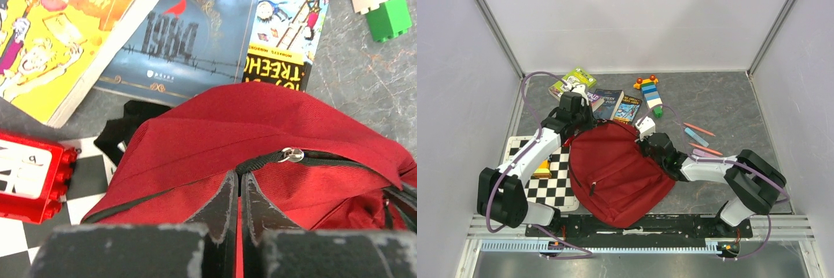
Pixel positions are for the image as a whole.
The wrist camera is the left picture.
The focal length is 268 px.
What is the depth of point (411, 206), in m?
0.226
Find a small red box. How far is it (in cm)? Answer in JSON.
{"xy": [17, 174], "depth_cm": 23.3}
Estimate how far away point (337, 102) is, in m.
0.333
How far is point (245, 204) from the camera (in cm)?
9.7
